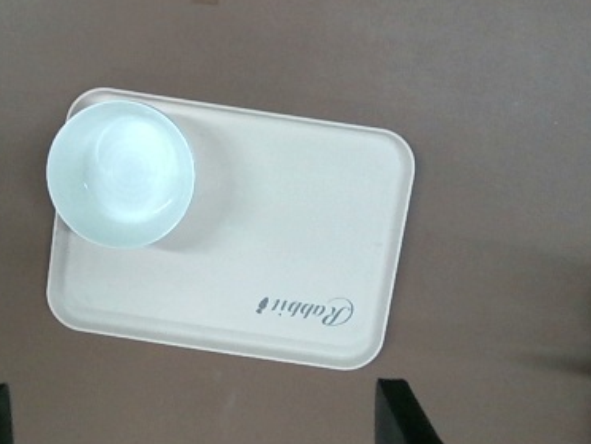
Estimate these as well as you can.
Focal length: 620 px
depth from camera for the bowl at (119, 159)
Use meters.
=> Maybe 0.530 m.
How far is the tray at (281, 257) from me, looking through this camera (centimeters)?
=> The tray at (281, 257) sits about 55.2 cm away.
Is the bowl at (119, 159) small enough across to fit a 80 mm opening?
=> no
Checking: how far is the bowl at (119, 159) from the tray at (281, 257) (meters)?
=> Roughly 0.167 m in a straight line.
